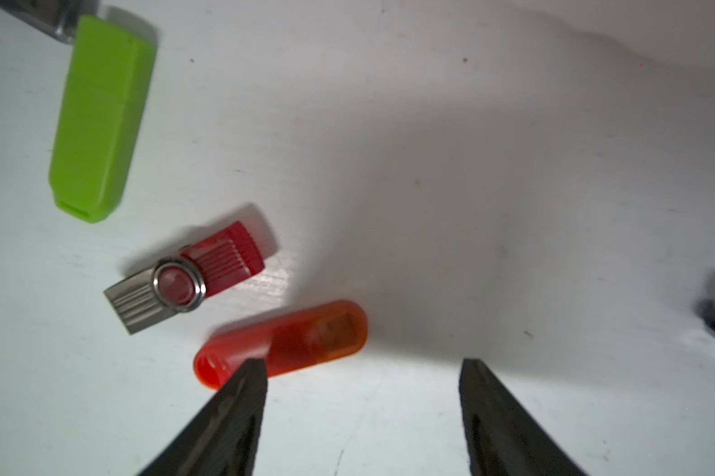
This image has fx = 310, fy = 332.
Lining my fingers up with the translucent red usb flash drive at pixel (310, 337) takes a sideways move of 1.5 centimetres left.
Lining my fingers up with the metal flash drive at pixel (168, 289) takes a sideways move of 6.1 centimetres left.
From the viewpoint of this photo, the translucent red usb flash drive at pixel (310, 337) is 10.4 centimetres away.
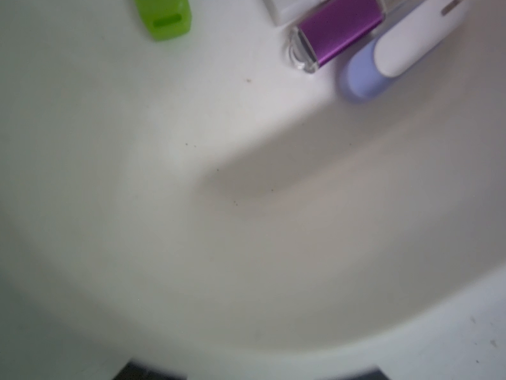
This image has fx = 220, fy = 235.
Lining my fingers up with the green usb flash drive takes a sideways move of 3.1 centimetres left.
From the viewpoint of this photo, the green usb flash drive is 7.5 centimetres away.
